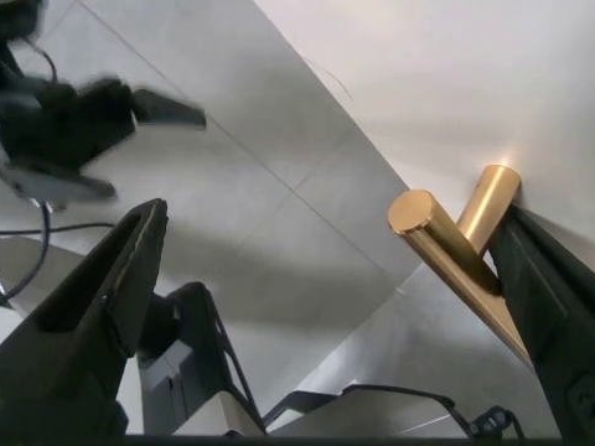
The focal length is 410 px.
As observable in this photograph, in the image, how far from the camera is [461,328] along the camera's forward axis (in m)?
0.77

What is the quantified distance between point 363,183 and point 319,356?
45.1cm

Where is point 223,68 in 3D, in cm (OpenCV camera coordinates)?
(-9.6, -20.0, 52.3)

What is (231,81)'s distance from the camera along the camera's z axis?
1.754ft

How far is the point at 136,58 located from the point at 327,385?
0.75 m

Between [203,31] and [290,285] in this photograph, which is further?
[290,285]

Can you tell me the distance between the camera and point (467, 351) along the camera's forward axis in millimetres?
744

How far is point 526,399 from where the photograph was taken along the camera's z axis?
649mm

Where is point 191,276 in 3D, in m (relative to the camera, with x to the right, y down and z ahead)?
(-0.185, 0.095, 0.707)

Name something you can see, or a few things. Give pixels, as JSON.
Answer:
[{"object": "handle", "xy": [456, 236]}]

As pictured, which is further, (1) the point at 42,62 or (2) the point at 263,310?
(2) the point at 263,310

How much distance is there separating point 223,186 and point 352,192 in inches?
8.67

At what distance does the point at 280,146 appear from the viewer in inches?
23.98

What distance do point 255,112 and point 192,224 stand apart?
0.679 feet

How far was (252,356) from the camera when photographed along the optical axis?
2.856 feet

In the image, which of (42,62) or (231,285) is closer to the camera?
(42,62)

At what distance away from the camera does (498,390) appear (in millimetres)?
679

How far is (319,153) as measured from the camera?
0.64 metres
